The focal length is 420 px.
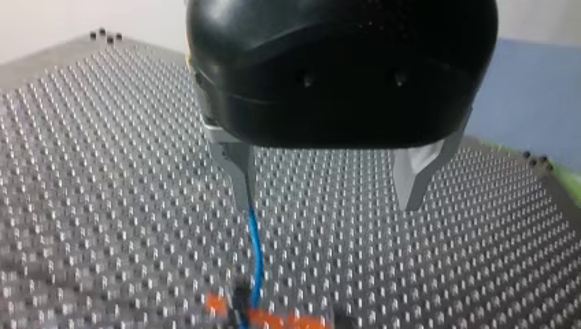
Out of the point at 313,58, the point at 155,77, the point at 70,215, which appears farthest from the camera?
the point at 155,77

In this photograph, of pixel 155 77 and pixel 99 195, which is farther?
pixel 155 77

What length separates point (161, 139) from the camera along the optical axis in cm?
48.1

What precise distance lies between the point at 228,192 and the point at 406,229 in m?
0.193

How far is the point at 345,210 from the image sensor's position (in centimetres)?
44.8

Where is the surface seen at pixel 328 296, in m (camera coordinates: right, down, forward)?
(0.027, 0.097, 0.339)

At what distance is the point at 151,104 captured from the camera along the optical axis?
0.546 meters

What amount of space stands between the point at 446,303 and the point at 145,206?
0.921 ft

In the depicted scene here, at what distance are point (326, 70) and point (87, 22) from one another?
2.659 feet

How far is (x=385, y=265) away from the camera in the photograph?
388mm

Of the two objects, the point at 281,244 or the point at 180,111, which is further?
the point at 180,111

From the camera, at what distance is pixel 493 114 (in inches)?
29.82

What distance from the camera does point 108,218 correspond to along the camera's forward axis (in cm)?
35.3

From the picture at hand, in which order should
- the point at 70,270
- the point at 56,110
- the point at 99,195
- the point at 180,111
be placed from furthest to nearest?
the point at 180,111 → the point at 56,110 → the point at 99,195 → the point at 70,270

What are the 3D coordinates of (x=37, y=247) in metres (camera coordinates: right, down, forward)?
(-0.191, 0.052, 0.311)

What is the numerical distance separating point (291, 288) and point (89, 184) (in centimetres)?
20.9

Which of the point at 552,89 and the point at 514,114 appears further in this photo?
the point at 514,114

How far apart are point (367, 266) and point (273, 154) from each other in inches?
7.69

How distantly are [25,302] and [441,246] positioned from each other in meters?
0.368

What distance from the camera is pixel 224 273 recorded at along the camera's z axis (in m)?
0.336

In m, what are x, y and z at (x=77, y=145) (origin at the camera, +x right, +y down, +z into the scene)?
(-0.222, -0.032, 0.427)

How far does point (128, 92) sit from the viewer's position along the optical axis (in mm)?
561

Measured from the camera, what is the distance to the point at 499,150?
709mm
